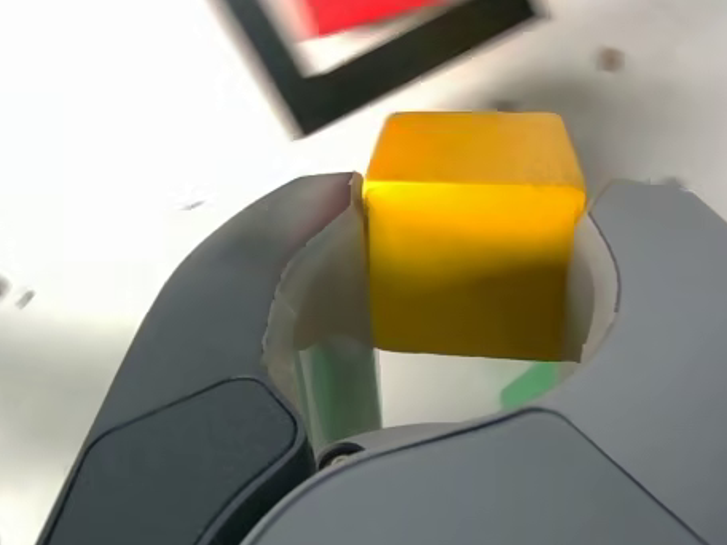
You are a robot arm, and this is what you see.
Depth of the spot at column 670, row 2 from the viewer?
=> 19.4 centimeters
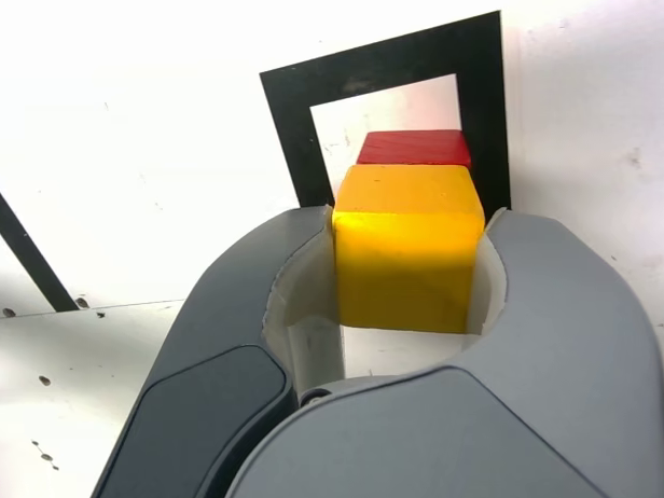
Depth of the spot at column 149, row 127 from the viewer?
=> 20.1 centimeters
